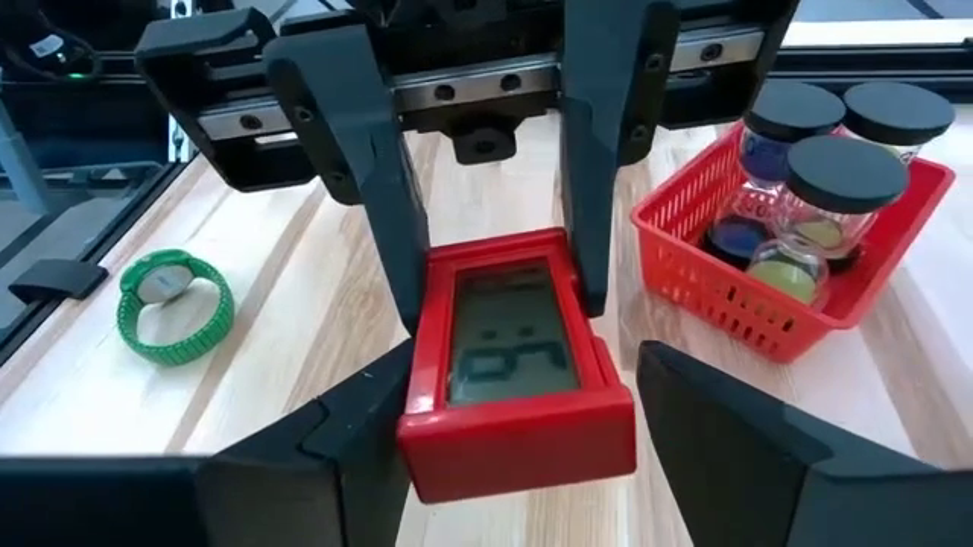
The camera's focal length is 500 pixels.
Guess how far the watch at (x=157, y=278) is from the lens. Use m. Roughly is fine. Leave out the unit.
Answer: 0.30
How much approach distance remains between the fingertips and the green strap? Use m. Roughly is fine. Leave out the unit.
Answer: 0.15
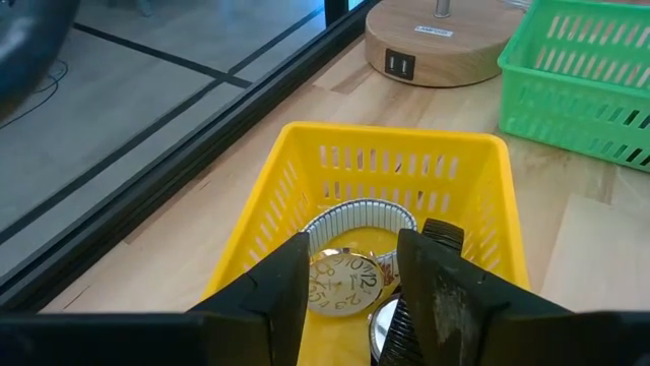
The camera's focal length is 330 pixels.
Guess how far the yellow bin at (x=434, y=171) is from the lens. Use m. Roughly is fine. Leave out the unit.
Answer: 0.17
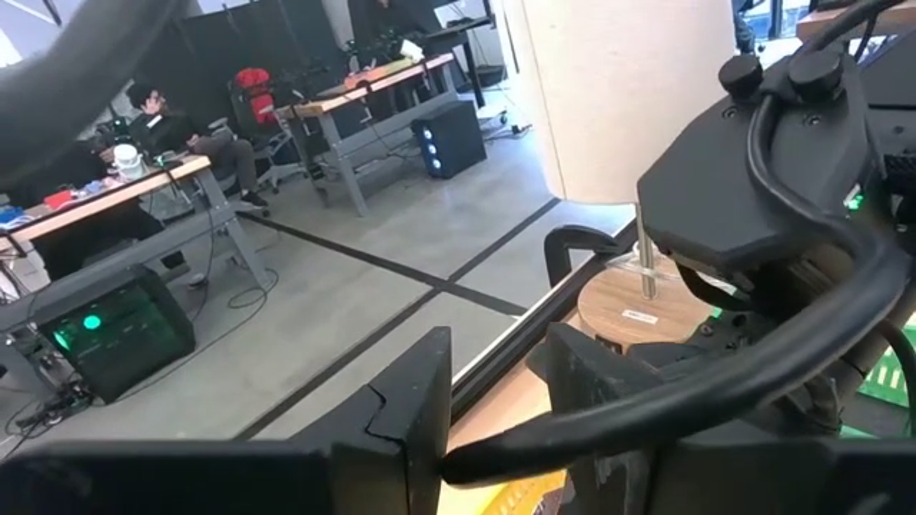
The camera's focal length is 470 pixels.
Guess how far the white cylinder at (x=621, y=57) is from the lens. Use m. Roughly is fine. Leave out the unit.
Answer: 0.30
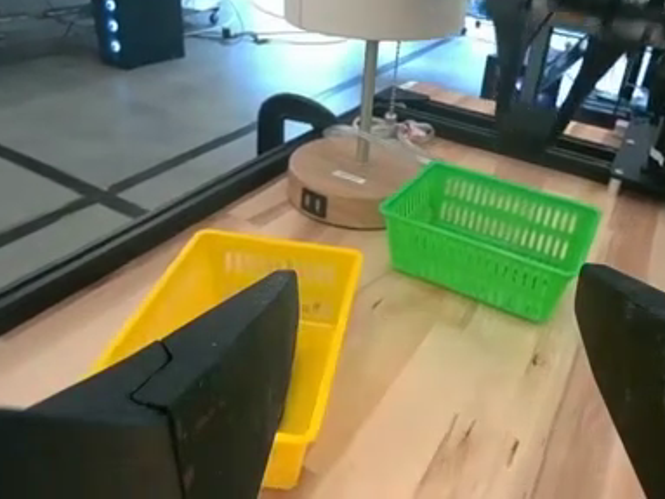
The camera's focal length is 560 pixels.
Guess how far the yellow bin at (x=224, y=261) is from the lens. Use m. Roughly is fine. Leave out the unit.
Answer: 0.37
